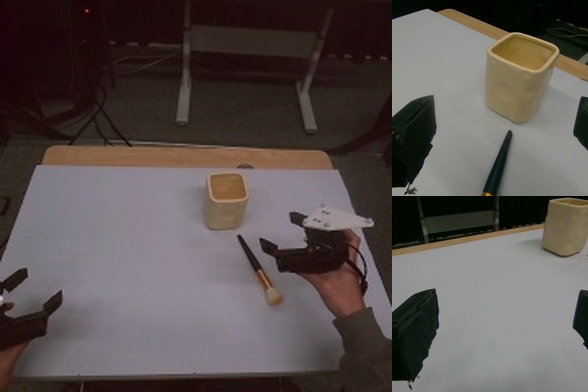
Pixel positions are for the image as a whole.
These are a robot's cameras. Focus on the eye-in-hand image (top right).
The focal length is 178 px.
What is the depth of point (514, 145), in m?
0.264
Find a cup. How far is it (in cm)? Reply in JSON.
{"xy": [521, 77], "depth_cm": 21.7}
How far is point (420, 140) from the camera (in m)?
0.077
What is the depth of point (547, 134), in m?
0.279
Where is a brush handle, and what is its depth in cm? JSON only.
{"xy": [498, 162], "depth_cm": 23.4}
